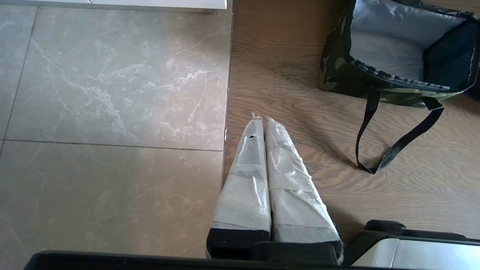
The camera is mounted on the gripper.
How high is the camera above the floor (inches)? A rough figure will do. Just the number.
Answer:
25
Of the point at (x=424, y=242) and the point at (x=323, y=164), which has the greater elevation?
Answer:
point at (x=424, y=242)
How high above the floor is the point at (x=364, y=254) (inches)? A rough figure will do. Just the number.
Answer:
9
